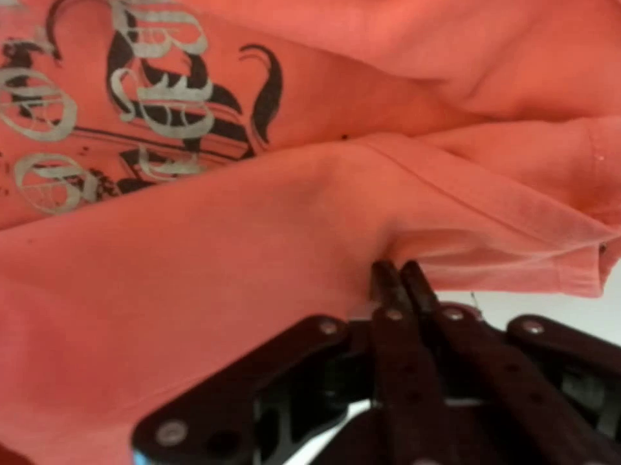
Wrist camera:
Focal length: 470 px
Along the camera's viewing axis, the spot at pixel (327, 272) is 17cm out.
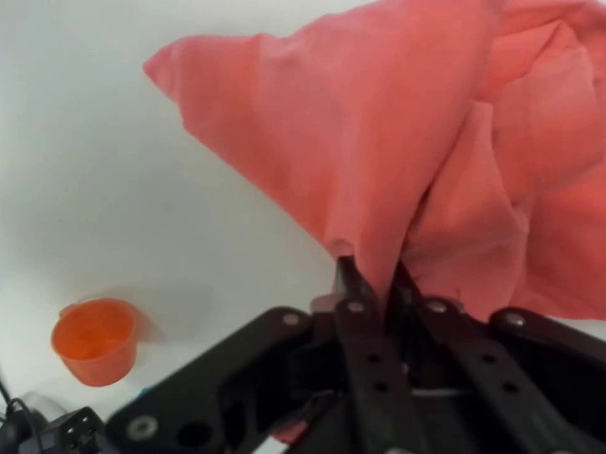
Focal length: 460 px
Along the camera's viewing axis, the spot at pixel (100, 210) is 32cm out.
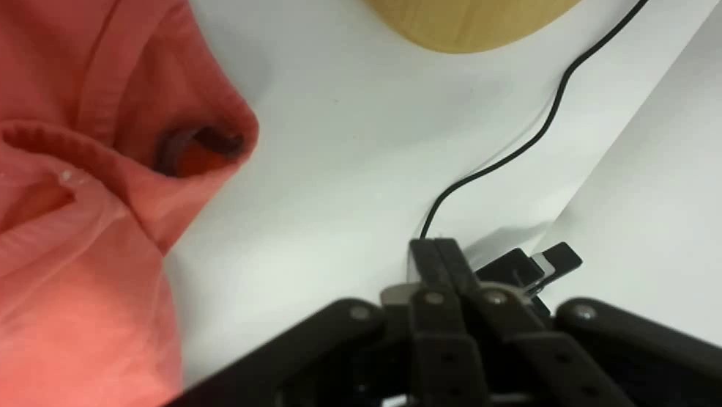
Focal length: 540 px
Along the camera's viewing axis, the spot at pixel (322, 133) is 24cm out.
